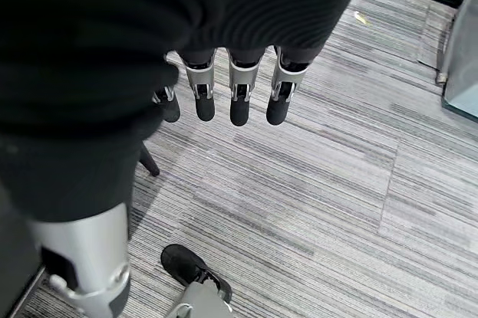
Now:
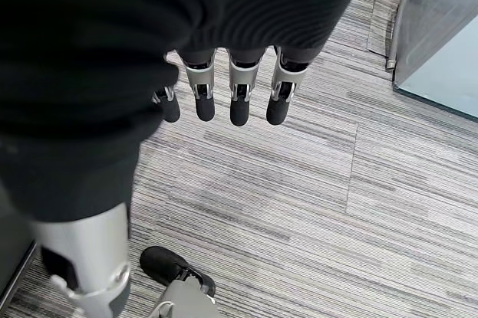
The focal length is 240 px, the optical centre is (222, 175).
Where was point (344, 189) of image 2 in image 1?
[378, 208]
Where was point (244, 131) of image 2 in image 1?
[275, 137]
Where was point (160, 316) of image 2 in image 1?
[178, 317]
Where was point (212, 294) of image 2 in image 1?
[228, 300]
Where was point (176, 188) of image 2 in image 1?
[201, 188]
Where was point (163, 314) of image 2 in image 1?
[180, 316]
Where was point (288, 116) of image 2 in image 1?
[323, 124]
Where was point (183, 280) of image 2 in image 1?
[201, 282]
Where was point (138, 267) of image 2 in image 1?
[158, 262]
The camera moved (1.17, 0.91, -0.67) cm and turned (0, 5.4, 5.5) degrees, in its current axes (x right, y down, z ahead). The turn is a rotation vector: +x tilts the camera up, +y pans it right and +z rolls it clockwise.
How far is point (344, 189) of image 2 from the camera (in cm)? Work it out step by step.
Same point in image 1: (378, 208)
Lens distortion: small
Corrected for the turn = (378, 208) rotated by (0, -5.4, -5.5) degrees = (350, 193)
Shift in x = 350 - 344 = 6 px, too small to triangulate
Estimated depth ≈ 65.3 cm
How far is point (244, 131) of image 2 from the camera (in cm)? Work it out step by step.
Same point in image 1: (275, 137)
Lens distortion: small
Corrected for the turn = (275, 137) rotated by (0, -5.4, -5.5) degrees = (248, 134)
Shift in x = 248 - 244 = 4 px, too small to triangulate
Estimated depth ≈ 69.6 cm
